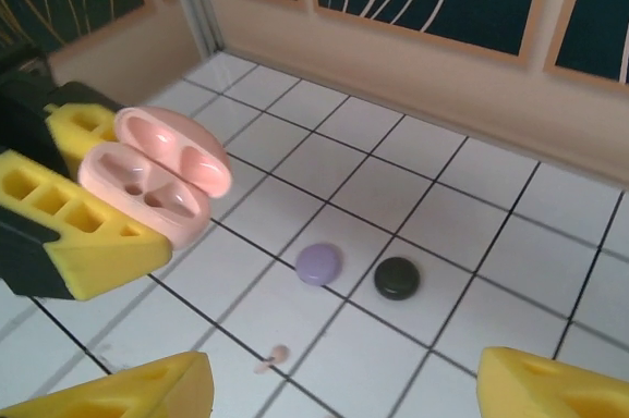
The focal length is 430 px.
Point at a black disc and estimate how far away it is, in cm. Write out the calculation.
Pixel: (397, 278)
Edge pixels: (374, 278), (420, 278)
Apparent size = 420 - 374 = 46 px
Actual size ≈ 4.8 cm
Depth = focal length · actual size / apparent size = 430 · 4.8 / 46 = 44.9 cm
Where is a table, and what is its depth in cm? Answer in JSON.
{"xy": [509, 263], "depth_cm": 46.7}
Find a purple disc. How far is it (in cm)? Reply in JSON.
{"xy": [318, 263], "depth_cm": 47.3}
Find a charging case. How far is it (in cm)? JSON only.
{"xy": [150, 186], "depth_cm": 15.8}
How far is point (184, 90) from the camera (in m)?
0.745
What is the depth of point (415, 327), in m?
0.433
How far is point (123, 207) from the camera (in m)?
0.154
